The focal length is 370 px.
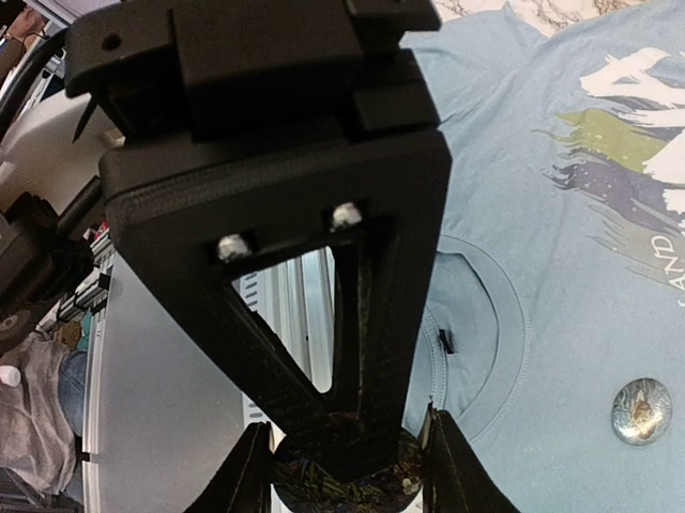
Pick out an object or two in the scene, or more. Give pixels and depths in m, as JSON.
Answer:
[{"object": "brooch", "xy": [369, 486], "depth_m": 0.087}]

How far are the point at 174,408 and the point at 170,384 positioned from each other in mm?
34

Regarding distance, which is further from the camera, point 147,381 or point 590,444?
point 147,381

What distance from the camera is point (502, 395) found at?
0.217 metres

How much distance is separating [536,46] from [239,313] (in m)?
0.399

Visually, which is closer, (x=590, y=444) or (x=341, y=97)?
(x=341, y=97)

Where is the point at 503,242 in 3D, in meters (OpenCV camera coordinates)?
(0.128, -0.009, 0.258)

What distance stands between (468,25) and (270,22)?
439 millimetres

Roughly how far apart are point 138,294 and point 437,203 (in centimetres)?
58.3

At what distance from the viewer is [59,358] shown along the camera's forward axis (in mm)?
660

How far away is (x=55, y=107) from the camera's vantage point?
6.3cm

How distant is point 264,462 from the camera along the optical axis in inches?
3.34

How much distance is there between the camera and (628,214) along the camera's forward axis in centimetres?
20.9

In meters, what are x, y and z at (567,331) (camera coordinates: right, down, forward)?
(0.157, 0.052, 0.210)

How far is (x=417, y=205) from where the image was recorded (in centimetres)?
6.7

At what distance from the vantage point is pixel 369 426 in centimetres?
7.9

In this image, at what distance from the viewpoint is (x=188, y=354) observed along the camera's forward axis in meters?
0.415

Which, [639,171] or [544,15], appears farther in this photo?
[544,15]
